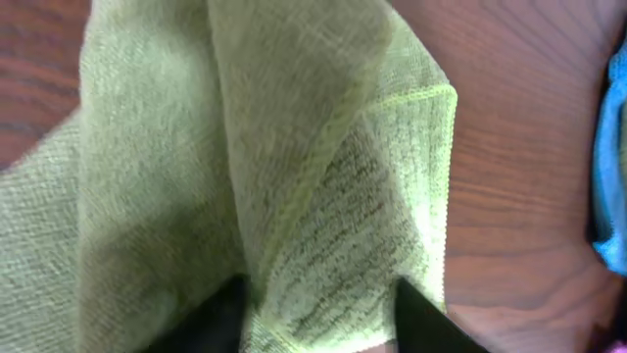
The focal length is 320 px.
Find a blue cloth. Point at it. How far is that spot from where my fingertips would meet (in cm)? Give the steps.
Where the fingertips would meet: pixel (312, 289), depth ~ 9.5 cm
Blue cloth: pixel (608, 182), depth ~ 25.9 cm
Forward = object depth - fingertip depth = 25.9 - 9.5 = 16.4 cm
Right of the fingertips ~ 24.3 cm
Down from the fingertips ~ -2.9 cm
Total distance = sqrt(forward**2 + right**2 + down**2) = sqrt(16.4**2 + 24.3**2 + (-2.9)**2) = 29.5 cm
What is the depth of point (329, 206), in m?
0.11
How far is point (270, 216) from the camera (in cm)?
9.9
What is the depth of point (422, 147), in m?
0.15
